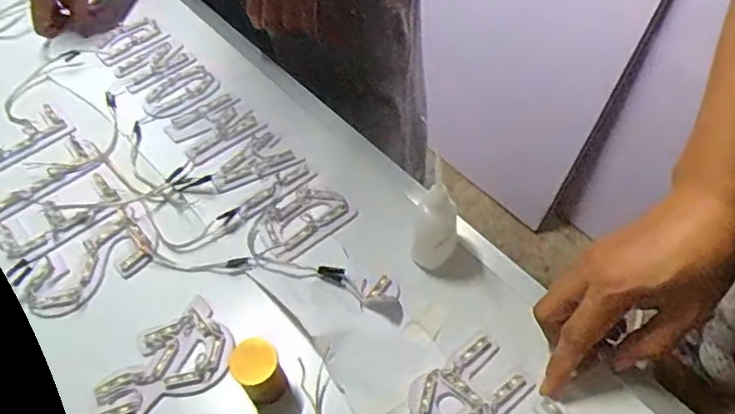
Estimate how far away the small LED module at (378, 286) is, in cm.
47.7
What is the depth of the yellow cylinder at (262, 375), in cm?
42.2
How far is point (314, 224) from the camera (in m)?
0.521
